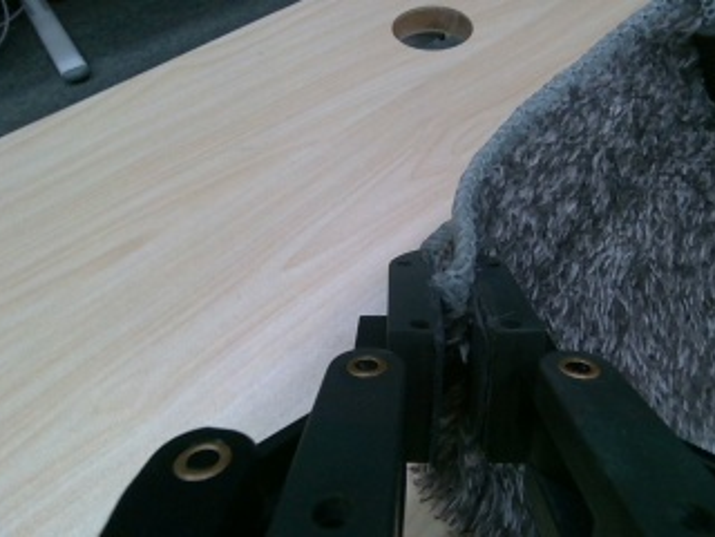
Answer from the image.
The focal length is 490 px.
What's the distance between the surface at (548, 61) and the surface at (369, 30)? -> About 11.0 centimeters apart.
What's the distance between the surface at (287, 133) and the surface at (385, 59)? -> About 7.9 centimeters apart.
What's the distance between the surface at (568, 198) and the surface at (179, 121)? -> About 22.1 centimeters apart.
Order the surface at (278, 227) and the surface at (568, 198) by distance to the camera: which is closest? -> Should be the surface at (568, 198).
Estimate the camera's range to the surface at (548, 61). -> It's roughly 26.9 centimeters from the lens.
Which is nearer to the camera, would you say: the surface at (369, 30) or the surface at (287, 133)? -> Looks like the surface at (287, 133).
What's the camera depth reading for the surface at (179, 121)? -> It's roughly 26.6 centimeters from the lens.
